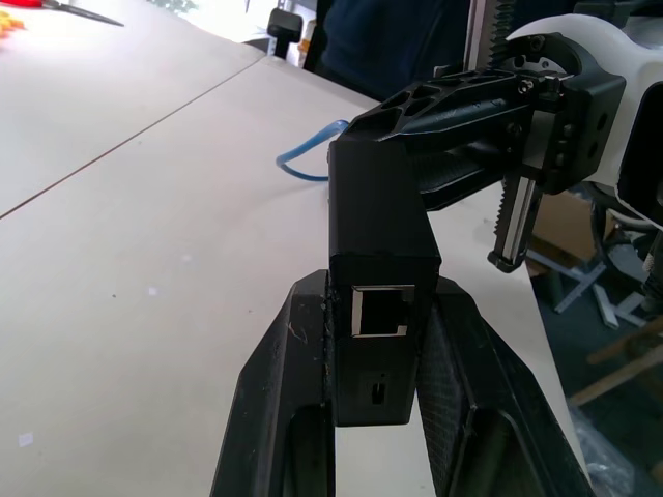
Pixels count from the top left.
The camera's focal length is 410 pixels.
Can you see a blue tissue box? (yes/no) no
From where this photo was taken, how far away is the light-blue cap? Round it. light-blue cap not visible
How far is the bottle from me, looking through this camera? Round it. not in frame
Estimate the camera's range to point x=391, y=409. Round it. ~9 centimeters
How far do you reckon point x=234, y=287 is from the small black box at x=379, y=207? Round it. ~20 centimeters
